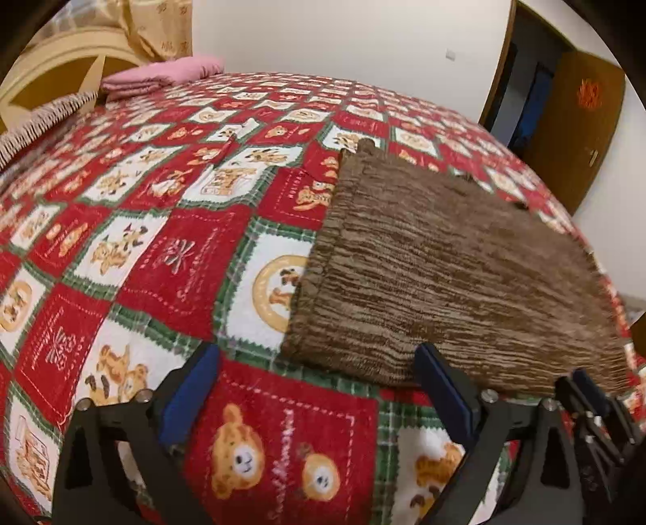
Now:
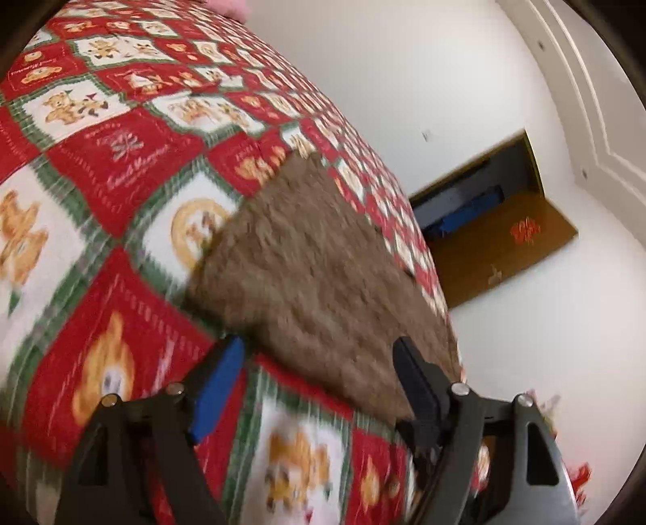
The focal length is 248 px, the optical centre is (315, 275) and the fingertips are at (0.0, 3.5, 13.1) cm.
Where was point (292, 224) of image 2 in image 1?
[374, 232]
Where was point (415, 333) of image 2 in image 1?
[550, 273]
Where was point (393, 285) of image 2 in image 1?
[510, 231]
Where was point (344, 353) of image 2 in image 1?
[482, 342]
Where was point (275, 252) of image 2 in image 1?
[367, 273]
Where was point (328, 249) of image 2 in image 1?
[425, 235]
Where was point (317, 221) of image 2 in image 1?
[400, 211]
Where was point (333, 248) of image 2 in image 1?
[430, 231]
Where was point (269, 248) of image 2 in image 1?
[359, 273]
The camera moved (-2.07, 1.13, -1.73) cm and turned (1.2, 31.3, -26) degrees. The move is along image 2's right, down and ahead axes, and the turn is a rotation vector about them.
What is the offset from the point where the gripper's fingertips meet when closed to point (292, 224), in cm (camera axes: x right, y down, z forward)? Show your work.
Match in image 1: (374, 232)
Lens distortion: small
With the camera's turn undone = (374, 232) rotated by (-1.2, -31.3, 26) degrees = (252, 236)
Disparity in x = 252 - 292 = -40 px
Pixels from centre = 252 - 315 = -63 px
Depth = (focal length * move right - pixels from centre * move ahead) / disparity = (248 * (-2.07) - (-63) * (-1.73)) / (-40) = (-513.36 - 108.99) / (-40) = -622.35 / (-40) = 15.6 cm
Right of the camera = (x - centre x) * depth / focal length = (292 - 315) * 15.6 / 248 = -1.4 cm
Down from the camera = (y - centre y) * depth / focal length = (224 - 275) * 15.6 / 248 = -3.2 cm
From the fingertips = (right, down, depth) - fingertips = (-1.4, -3.2, 15.6) - (0.0, 3.5, 13.1) = (-1.4, -6.7, 2.5) cm
Would the fingertips close on that exact spot? no
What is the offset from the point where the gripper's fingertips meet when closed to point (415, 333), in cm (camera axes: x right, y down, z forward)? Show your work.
Match in image 1: (550, 273)
Lens distortion: too large to triangulate
Depth by eye: about 27.3 cm
Right of the camera: about 11.9 cm
Down from the camera: about 6.9 cm
From the fingertips = (right, down, depth) - fingertips = (11.9, 6.9, 27.3) - (0.0, 3.5, 13.1) = (11.9, 3.4, 14.2) cm
Would the fingertips close on that exact spot? no
